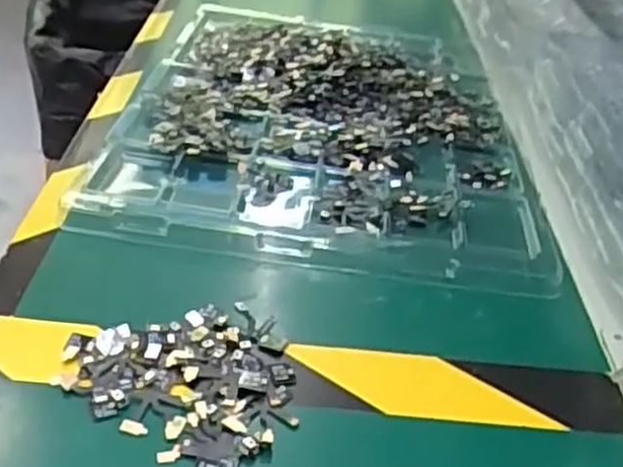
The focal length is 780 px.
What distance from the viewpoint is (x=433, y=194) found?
48.5 centimetres

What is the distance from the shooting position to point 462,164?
1.734 feet

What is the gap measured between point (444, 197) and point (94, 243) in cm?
21.0

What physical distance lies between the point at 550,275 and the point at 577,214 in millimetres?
67

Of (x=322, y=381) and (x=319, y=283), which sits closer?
(x=322, y=381)

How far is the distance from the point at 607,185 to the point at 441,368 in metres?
0.167

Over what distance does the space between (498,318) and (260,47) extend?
0.327m

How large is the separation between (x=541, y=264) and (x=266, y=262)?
0.488 feet

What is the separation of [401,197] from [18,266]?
22.4cm

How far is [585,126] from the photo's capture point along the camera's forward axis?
0.500 metres

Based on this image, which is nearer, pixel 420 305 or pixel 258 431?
pixel 258 431

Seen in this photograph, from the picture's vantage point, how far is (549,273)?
1.374ft

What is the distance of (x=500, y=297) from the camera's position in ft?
1.354

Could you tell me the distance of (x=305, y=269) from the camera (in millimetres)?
413

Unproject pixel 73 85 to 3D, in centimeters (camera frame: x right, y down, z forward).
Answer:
(-29.5, -18.4, 96.4)

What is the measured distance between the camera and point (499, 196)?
0.500 meters

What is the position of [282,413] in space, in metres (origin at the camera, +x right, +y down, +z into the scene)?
(-0.012, 0.075, 0.321)

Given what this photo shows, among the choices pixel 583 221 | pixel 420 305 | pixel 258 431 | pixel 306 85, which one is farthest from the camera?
pixel 306 85

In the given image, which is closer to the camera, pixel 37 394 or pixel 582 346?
pixel 37 394

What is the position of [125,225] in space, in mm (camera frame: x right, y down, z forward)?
(-100, -4, 416)

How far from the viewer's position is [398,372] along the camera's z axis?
0.349m

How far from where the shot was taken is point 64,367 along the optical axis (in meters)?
0.331

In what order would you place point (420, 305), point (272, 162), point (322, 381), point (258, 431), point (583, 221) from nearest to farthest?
point (258, 431) < point (322, 381) < point (420, 305) < point (583, 221) < point (272, 162)
